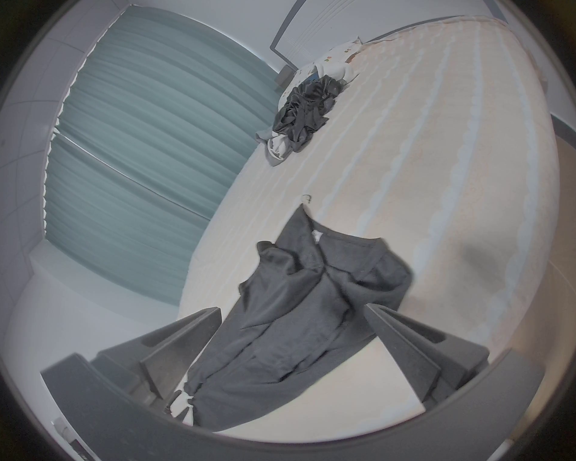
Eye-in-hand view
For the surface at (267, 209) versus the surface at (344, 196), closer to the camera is the surface at (344, 196).
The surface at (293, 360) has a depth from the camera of 14 centimetres.
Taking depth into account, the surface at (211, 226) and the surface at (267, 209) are 92 centimetres apart.
